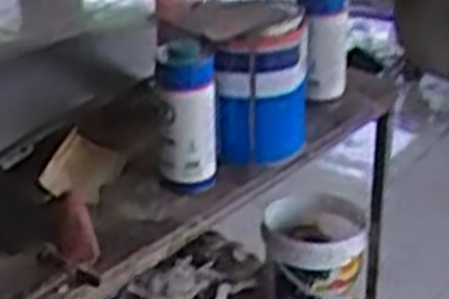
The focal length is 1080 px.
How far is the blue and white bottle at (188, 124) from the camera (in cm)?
159.4
